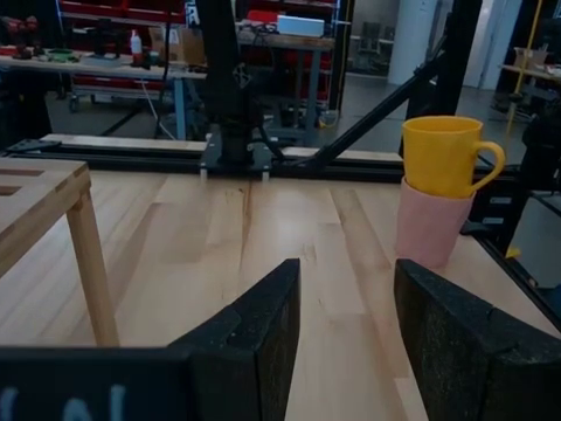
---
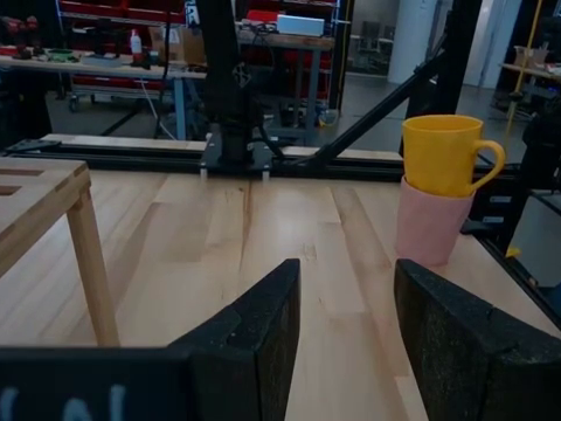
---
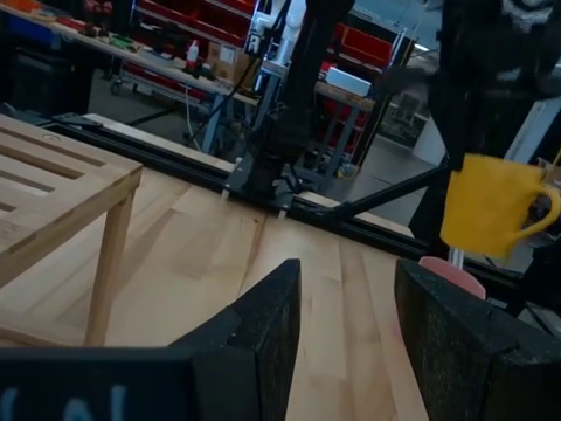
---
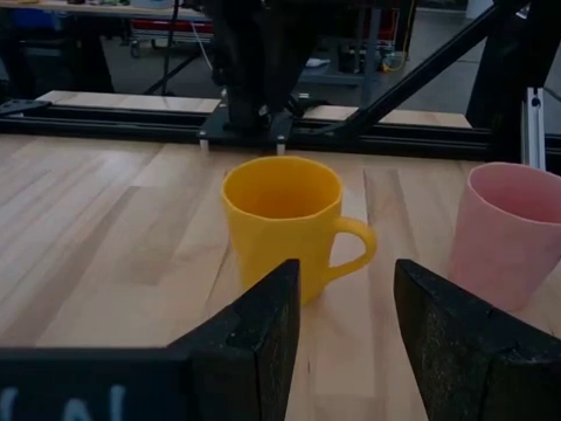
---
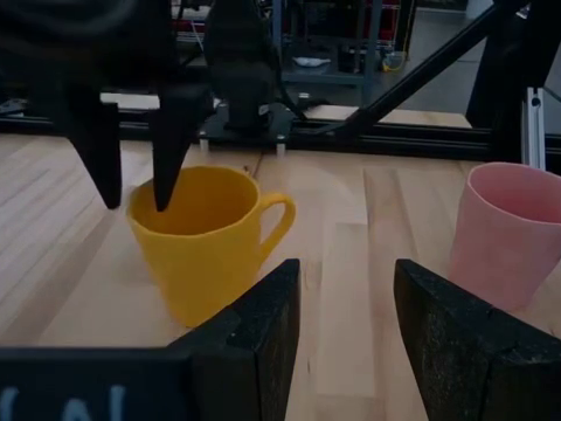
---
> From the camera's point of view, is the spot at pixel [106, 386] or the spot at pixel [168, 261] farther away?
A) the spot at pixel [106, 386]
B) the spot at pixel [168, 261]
B) the spot at pixel [168, 261]
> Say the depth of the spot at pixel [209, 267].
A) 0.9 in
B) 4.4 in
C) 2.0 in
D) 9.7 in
D) 9.7 in
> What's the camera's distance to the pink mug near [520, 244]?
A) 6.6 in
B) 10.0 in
B) 10.0 in
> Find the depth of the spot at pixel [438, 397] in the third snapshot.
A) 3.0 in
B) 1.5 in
A) 3.0 in
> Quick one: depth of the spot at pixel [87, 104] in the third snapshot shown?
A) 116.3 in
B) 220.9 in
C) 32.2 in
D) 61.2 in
A) 116.3 in
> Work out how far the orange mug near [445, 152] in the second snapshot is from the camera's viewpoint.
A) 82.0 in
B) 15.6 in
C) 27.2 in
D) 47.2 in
B) 15.6 in
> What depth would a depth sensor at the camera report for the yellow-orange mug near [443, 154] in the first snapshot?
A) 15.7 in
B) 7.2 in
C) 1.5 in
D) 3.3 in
A) 15.7 in
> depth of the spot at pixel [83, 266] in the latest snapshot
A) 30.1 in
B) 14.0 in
B) 14.0 in
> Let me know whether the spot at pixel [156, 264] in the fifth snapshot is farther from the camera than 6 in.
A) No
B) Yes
B) Yes
